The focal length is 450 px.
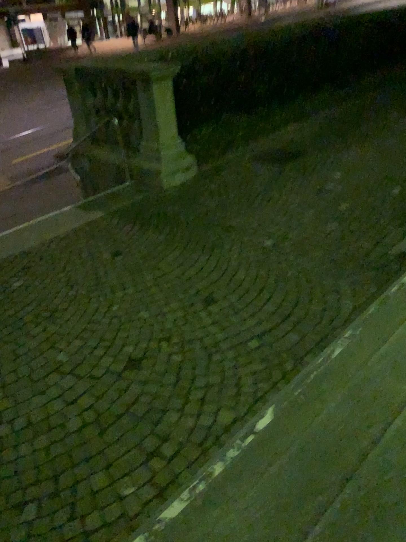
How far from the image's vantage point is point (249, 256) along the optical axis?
13.5 ft

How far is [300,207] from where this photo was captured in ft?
15.1

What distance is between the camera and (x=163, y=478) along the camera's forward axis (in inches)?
87.4

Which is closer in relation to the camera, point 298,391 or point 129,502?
point 129,502

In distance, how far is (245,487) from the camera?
2.03 metres

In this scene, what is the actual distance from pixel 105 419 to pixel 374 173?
154 inches

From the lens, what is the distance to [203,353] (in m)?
3.03

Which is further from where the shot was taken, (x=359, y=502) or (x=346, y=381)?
(x=346, y=381)

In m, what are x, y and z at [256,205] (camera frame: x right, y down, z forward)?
(0.57, -0.64, 4.77)

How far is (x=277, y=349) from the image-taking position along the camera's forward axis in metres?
2.99

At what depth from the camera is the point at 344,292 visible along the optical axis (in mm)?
3473

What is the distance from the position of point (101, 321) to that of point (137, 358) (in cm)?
57

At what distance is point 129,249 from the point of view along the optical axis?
14.9ft

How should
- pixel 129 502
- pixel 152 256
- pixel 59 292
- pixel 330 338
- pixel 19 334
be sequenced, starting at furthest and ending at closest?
pixel 152 256 → pixel 59 292 → pixel 19 334 → pixel 330 338 → pixel 129 502

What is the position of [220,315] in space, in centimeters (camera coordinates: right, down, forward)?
(13, 38, 337)

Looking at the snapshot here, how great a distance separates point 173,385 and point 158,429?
13.7 inches

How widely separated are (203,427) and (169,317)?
110cm

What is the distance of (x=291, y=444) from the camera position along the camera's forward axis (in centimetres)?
210

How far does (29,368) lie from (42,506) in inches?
43.9

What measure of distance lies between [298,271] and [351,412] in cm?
184

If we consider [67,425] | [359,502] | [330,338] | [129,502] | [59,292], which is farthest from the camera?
[59,292]

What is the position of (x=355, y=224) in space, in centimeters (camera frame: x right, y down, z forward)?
(145, -38, 423)

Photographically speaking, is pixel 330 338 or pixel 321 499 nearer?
pixel 321 499
